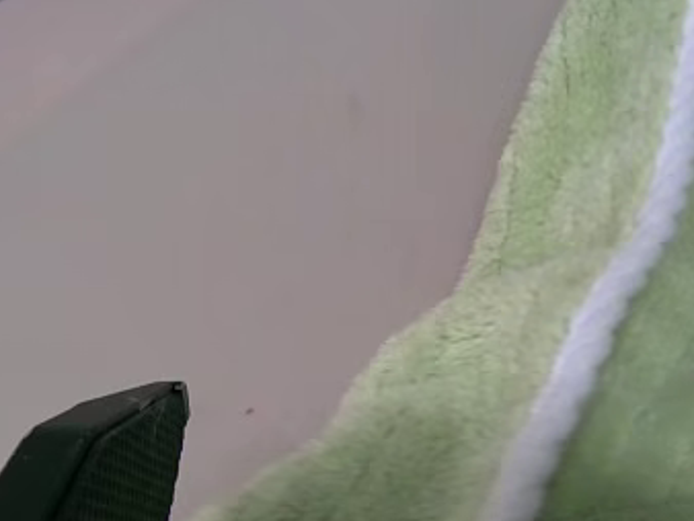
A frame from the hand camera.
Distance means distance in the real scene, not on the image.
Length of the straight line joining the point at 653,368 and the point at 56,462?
Around 14.0 cm, point to point.

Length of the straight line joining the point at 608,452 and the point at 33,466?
Around 11.9 cm, point to point.

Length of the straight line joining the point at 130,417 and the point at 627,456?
Around 11.0 cm, point to point.

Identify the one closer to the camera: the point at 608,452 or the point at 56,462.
The point at 56,462 sits closer.

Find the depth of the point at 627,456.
Its depth is about 15.7 cm.

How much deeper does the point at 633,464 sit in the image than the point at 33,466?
It's 8.5 cm deeper.

